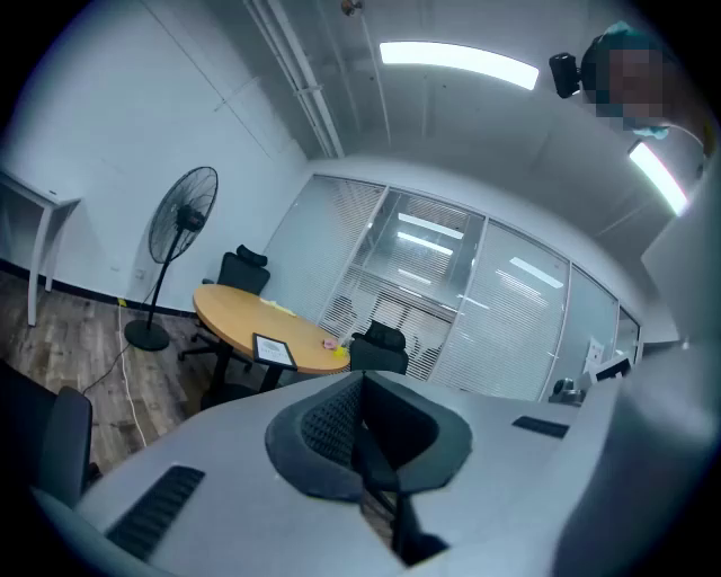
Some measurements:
- Need the farther of the point at (x=293, y=247) and the point at (x=460, y=367) from the camera. Answer in JSON.
- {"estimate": "point at (x=293, y=247)"}
- Depth order question: does the point at (x=320, y=256) come after the point at (x=306, y=189) going away from the camera? Answer in JSON.
- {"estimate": false}
- Range to the point at (x=466, y=158)? Measure in feet. Answer in JSON.
- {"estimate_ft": 5.3}
- Estimate how far from the lens the point at (x=365, y=243) is. Measure in feet. Answer in JSON.
- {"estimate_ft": 5.4}
- what's the real distance the point at (x=466, y=158) to the point at (x=365, y=243)
Measure in feet. Answer in JSON.
- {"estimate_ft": 5.7}
- At what distance from the camera does the point at (x=504, y=224) appear? Measure in feet. Answer in JSON.
- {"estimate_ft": 4.4}
